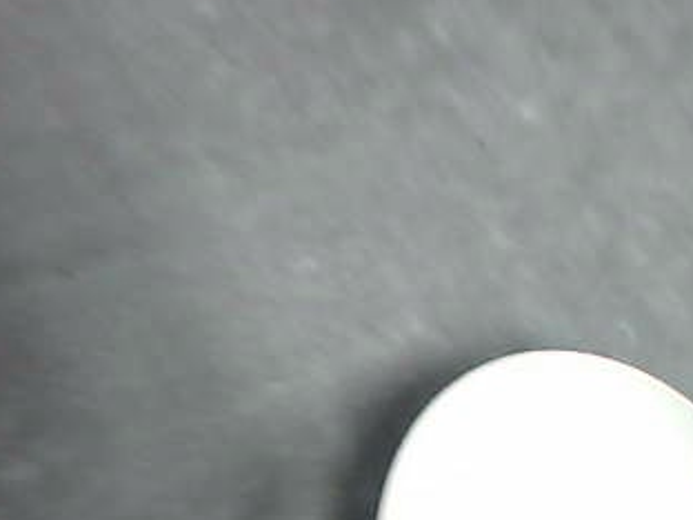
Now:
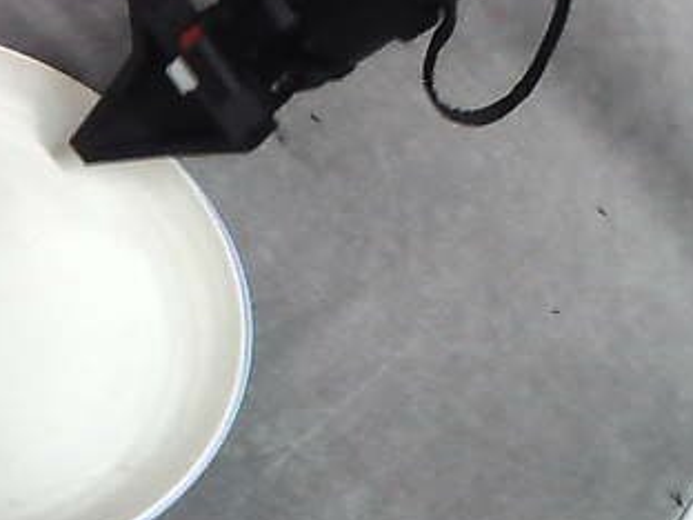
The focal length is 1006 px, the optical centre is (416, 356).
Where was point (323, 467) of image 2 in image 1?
out of view
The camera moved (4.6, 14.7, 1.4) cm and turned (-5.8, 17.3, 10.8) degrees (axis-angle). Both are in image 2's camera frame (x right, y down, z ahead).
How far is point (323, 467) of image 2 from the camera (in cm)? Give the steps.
Same point in image 1: out of view, so can't triangulate
Depth ≈ 39.8 cm
